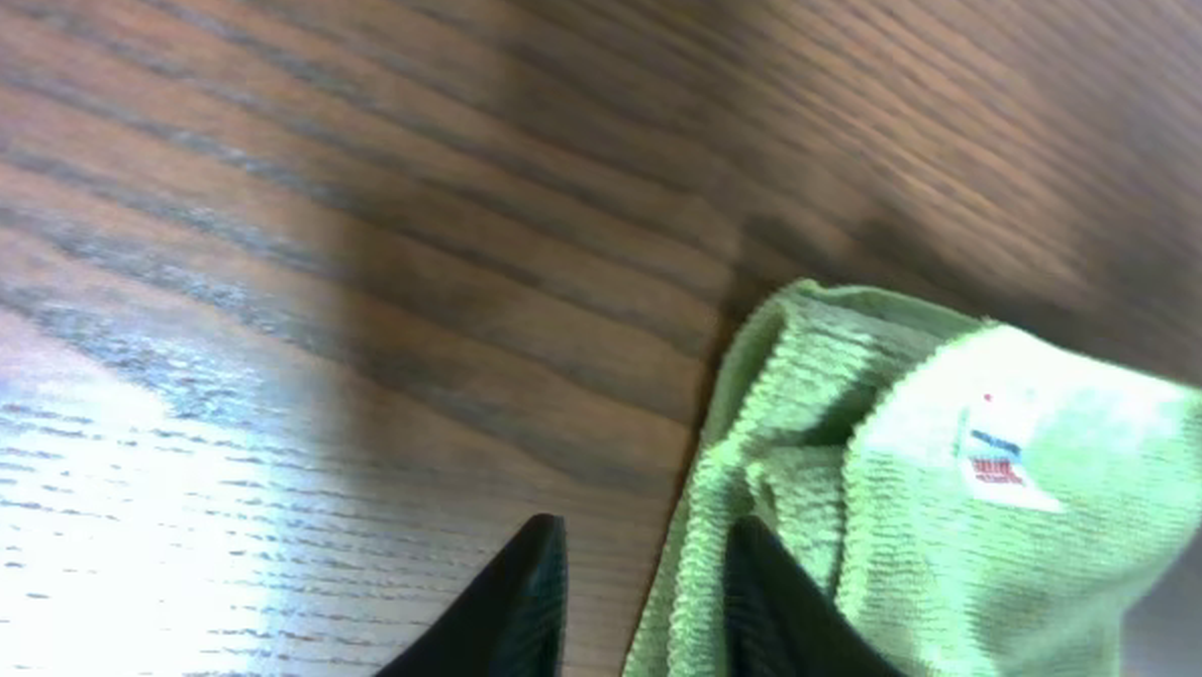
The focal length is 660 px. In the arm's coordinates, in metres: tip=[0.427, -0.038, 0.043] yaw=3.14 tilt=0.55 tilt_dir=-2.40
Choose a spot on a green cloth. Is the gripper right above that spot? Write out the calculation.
Green cloth: at (978, 473)
Going straight down, the gripper lands at: (536, 450)
Gap right in the picture ≈ 0.091 m
Gap up in the picture ≈ -0.006 m
Picture right, in the arm's axes = (cos(yaw), sin(yaw)) = (cos(3.14), sin(3.14)) = (-1.000, 0.002)
Picture up, in the arm's axes = (-sin(yaw), cos(yaw)) = (-0.002, -1.000)
Move = gap right × picture right + gap up × picture up = 0.091 × (-1.000, 0.002) + (-0.006) × (-0.002, -1.000) = (-0.091, 0.006) m
Goal = tip + move = (0.427, -0.038) + (-0.091, 0.006) = (0.336, -0.032) m
Length of the move = √((-0.091)² + 0.006²) = 0.091 m
Lined up (within 0.02 m)? 0.091 ≥ 0.02, so no
